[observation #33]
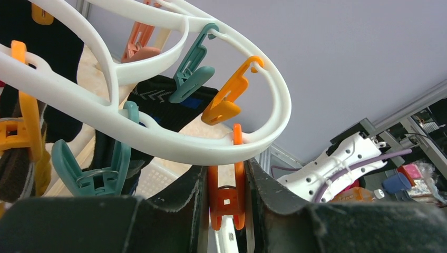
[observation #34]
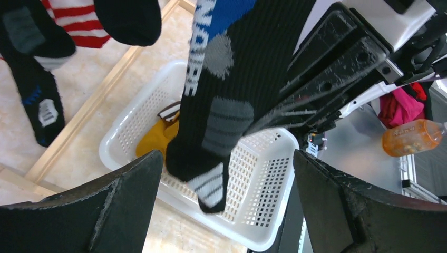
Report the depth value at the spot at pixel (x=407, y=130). 76.2 centimeters
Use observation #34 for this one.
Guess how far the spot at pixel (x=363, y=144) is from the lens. 79.5 centimeters
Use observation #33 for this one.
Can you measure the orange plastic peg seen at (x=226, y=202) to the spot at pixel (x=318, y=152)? 92.0 centimeters
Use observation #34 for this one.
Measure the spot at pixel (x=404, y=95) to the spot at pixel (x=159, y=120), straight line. 84.9 centimeters
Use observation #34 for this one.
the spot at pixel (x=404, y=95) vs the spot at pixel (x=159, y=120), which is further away the spot at pixel (x=404, y=95)
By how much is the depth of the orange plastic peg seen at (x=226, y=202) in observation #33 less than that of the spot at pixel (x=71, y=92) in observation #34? 34.5 centimeters
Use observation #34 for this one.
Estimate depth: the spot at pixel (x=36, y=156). 39.8 centimeters
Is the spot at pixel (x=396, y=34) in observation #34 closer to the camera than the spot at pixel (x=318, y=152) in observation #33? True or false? true
